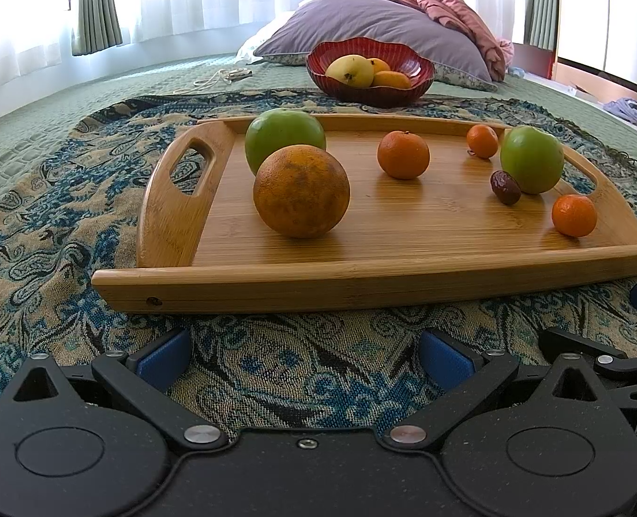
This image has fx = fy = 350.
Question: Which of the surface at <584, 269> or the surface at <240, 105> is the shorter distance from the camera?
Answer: surface at <584, 269>

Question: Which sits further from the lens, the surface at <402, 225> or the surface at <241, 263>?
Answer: surface at <402, 225>

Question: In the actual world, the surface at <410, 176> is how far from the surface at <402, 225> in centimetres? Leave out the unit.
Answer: 6.2

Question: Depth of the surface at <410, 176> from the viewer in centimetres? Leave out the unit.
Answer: 25.5

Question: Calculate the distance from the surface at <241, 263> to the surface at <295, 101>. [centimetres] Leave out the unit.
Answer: 37.3

